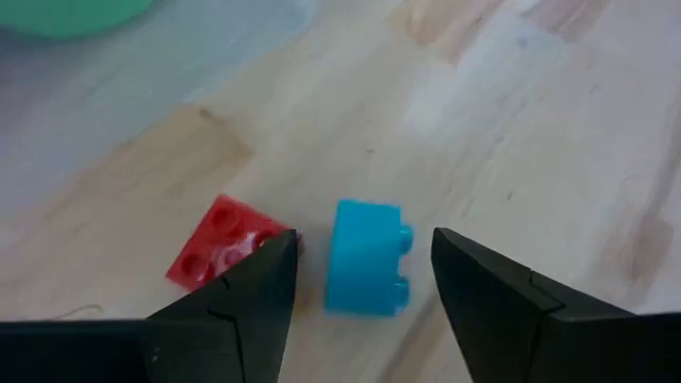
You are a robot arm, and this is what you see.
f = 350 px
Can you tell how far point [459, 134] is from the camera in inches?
5.9 inches.
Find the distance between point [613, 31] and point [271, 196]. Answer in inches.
7.5 inches.
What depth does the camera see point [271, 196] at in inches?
5.3 inches.
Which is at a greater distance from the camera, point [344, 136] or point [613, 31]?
Point [613, 31].
